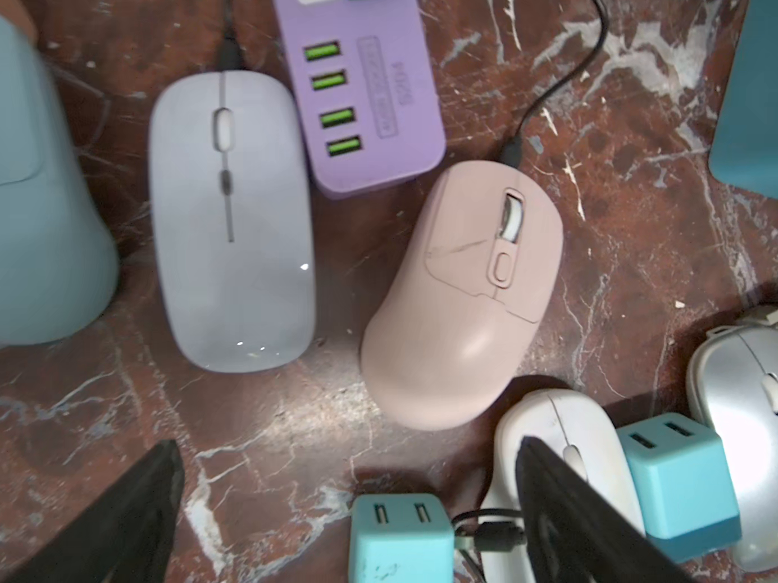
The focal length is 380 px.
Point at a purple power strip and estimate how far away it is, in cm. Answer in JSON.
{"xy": [366, 101], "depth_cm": 13.4}
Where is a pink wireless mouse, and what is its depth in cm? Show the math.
Pixel: (460, 294)
Edge pixels: (406, 427), (524, 174)
Span in pixels = √((524 - 406)² + (427 - 174)²) = 279 px
Actual span ≈ 10.8 cm
Depth = focal length × actual span / span in pixels = 380 × 10.8 / 279 = 14.7 cm
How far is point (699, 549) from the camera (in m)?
0.16
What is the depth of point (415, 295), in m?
0.14
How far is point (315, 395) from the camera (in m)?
0.17
